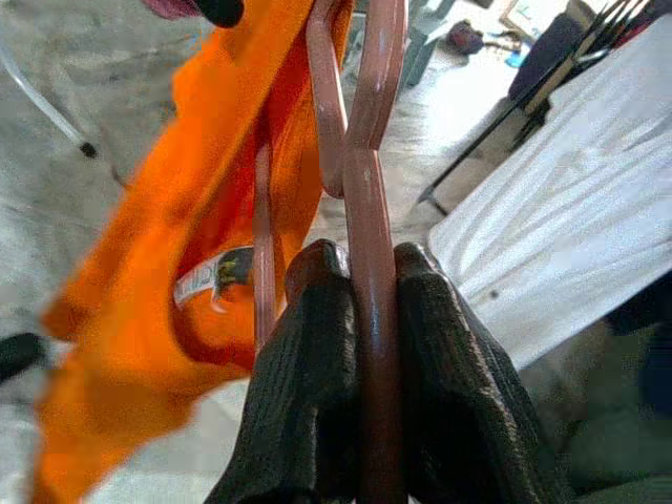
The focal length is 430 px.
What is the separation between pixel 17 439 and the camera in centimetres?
68.8

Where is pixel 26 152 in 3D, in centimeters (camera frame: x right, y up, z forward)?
(-69.6, 21.1, 95.2)

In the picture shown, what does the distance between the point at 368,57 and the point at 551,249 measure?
0.80 m

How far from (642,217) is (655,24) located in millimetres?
349

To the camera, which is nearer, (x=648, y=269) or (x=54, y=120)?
(x=648, y=269)

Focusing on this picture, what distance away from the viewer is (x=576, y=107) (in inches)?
32.38

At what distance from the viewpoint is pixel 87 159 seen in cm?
100.2

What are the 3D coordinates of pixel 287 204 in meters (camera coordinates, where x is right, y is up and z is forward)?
(-0.018, 0.015, 0.153)

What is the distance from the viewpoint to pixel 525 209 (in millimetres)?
864

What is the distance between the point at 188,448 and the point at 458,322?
0.84m

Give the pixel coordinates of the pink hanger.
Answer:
(363, 135)

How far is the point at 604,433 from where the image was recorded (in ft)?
3.02

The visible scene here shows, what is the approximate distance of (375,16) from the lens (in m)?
0.08

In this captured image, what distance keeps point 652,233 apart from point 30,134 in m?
1.26

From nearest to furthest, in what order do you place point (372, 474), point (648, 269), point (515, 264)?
1. point (372, 474)
2. point (648, 269)
3. point (515, 264)

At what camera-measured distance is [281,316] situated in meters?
0.07

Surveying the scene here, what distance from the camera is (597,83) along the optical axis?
31.53 inches

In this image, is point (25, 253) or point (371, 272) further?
point (25, 253)
